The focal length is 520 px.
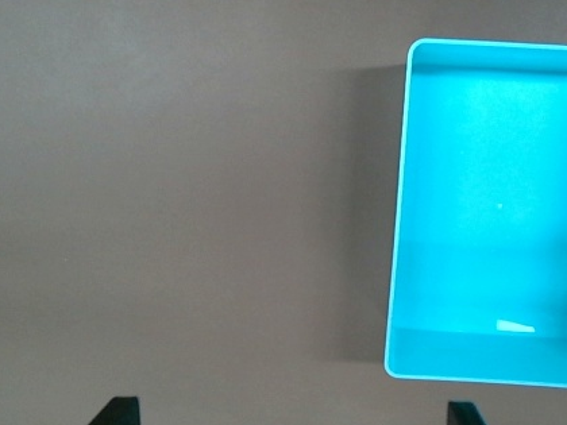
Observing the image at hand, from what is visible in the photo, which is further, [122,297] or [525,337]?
[122,297]

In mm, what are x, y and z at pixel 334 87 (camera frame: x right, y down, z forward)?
(55, -134, 559)

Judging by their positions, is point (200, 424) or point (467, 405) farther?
point (200, 424)

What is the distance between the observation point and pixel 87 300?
0.643 metres

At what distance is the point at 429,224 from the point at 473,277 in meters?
0.080

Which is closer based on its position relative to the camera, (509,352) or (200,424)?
(509,352)

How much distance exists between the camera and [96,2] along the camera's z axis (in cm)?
57.7

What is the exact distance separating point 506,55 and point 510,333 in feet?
1.029

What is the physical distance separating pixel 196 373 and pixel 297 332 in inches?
5.35

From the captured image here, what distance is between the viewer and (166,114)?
1.933 feet

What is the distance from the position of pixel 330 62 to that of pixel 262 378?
1.232ft

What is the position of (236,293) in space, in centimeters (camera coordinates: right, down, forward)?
(-5.3, 9.5, 61.7)

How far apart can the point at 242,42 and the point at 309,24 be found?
7.4 centimetres

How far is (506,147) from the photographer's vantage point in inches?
21.46

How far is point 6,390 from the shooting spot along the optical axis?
26.80 inches

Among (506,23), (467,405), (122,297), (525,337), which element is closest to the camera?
(467,405)

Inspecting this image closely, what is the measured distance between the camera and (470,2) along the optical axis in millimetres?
524

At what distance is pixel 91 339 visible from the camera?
2.140 ft

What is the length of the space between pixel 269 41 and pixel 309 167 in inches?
5.56

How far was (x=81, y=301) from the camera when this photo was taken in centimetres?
64.4

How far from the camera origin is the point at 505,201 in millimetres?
556

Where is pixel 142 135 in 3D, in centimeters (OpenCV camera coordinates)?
(-15.5, -8.5, 59.7)

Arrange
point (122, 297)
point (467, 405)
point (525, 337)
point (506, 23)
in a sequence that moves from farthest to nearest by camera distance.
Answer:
point (122, 297), point (525, 337), point (506, 23), point (467, 405)
